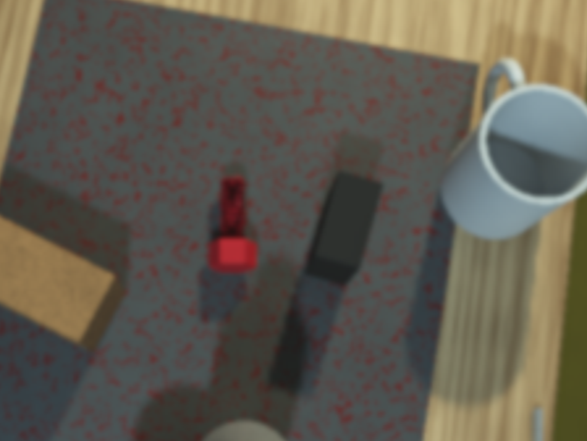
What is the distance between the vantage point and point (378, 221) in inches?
25.12

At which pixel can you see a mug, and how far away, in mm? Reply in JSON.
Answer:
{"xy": [525, 156], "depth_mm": 659}

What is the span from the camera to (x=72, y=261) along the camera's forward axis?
53.8 centimetres

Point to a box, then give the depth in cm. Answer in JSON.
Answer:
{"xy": [37, 279], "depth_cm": 53.3}

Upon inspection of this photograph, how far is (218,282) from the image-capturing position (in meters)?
0.61

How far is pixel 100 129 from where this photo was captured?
25.09 inches

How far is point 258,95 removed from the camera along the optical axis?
2.154 feet

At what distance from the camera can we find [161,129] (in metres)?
0.64

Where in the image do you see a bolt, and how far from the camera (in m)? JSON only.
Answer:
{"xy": [231, 232], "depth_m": 0.600}

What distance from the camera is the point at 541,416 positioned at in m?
0.60
